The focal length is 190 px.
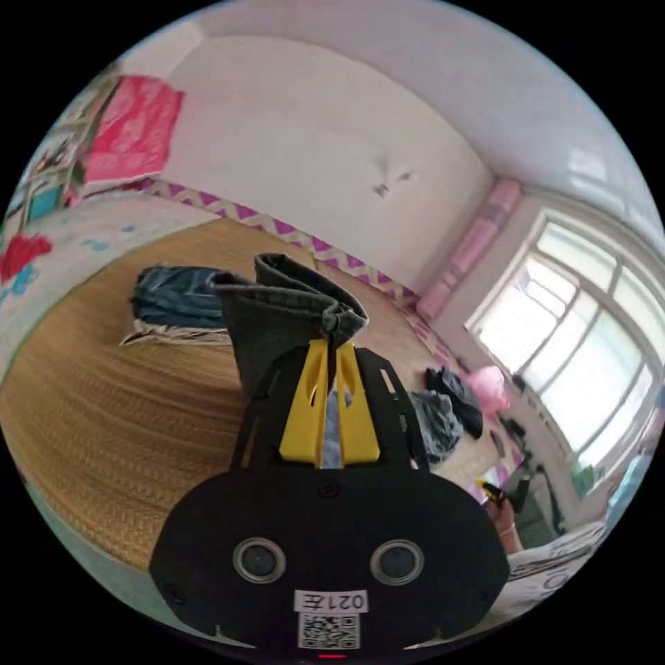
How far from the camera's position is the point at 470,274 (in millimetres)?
1688

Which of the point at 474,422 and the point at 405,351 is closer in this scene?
the point at 474,422

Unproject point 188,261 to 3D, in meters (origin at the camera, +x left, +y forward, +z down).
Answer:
(0.594, 0.624, -0.307)

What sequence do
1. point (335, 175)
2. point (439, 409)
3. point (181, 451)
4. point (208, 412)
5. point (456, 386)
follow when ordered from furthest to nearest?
1. point (335, 175)
2. point (456, 386)
3. point (439, 409)
4. point (208, 412)
5. point (181, 451)

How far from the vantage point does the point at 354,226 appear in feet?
5.379

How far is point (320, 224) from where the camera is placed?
5.199 ft

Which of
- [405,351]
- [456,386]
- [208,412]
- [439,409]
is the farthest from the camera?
[405,351]

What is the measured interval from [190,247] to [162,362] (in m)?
0.707

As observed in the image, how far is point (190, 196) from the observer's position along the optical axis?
1156mm

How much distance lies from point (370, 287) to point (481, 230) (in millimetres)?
1369

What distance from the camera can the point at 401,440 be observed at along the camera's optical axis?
6.4 centimetres

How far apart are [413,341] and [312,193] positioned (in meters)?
1.464

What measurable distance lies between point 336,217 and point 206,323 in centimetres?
160.0

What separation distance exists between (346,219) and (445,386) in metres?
1.569

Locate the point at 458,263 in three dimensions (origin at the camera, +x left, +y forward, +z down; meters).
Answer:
(-1.284, 1.716, -0.768)

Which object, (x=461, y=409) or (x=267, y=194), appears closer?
(x=461, y=409)

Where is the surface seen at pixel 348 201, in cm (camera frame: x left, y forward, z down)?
(-11.3, 148.3, -120.3)

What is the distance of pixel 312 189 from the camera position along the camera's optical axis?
1.377m

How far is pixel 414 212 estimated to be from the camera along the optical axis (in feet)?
5.234

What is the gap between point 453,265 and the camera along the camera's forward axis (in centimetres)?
176.7

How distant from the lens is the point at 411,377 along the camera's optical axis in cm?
83.8

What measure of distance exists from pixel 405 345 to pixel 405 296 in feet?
4.084

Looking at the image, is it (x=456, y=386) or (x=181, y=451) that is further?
(x=456, y=386)
